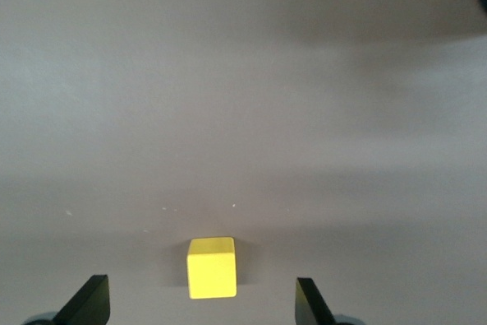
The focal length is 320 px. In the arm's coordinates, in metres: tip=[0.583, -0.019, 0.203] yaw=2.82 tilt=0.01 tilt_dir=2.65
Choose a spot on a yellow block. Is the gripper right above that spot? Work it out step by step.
Yellow block: pixel (212, 275)
Where the gripper would land: (214, 200)
Gap right in the image ≈ -0.002 m
Gap up in the image ≈ -0.069 m
Image right, in the arm's axes = (cos(yaw), sin(yaw)) = (cos(2.82), sin(2.82)) = (-0.949, 0.316)
Image up, in the arm's axes = (-sin(yaw), cos(yaw)) = (-0.316, -0.949)
Move = gap right · image right + gap up · image up = -0.002 · (-0.949, 0.316) + (-0.069) · (-0.316, -0.949) = (0.024, 0.065) m
Target = tip + move = (0.583, -0.019) + (0.024, 0.065) = (0.607, 0.046) m
Distance to move = √(0.024² + 0.065²) = 0.069 m
Lined up (within 0.02 m)? 0.069 ≥ 0.02, so no
